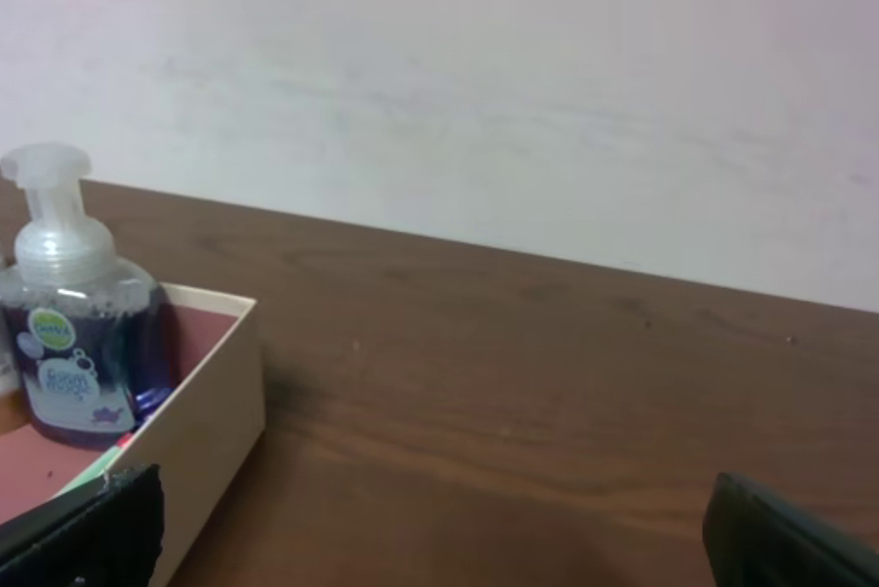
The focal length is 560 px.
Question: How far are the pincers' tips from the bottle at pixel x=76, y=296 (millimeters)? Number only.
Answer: 246

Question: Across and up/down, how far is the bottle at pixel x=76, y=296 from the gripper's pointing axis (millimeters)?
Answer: 170 to the left, 35 down

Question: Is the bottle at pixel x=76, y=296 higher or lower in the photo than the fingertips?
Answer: higher

